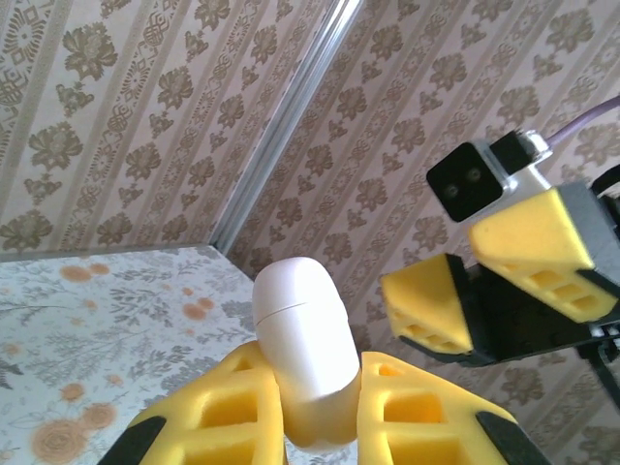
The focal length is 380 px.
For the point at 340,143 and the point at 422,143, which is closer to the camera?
the point at 422,143

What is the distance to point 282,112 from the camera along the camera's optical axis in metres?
0.832

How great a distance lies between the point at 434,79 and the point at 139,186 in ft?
1.896

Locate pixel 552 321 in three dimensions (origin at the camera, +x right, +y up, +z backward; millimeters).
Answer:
(121, -45, -189)

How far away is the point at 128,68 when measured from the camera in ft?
1.707

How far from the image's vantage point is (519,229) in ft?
0.461

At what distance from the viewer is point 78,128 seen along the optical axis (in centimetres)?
51.5

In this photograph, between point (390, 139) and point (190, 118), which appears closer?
point (190, 118)

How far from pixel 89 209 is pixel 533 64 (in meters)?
0.786

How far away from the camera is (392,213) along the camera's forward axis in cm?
75.4

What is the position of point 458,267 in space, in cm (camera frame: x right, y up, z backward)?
(8.7, -2.1, -22.6)

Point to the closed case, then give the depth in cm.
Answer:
(305, 339), 7.5 cm

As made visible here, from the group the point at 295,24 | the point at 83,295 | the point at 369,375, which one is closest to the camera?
the point at 369,375

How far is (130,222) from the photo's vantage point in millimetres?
687

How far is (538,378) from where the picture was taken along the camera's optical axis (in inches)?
25.54

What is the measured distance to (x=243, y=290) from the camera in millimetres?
768

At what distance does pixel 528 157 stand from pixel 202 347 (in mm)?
492

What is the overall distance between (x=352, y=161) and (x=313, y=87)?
18.7 centimetres
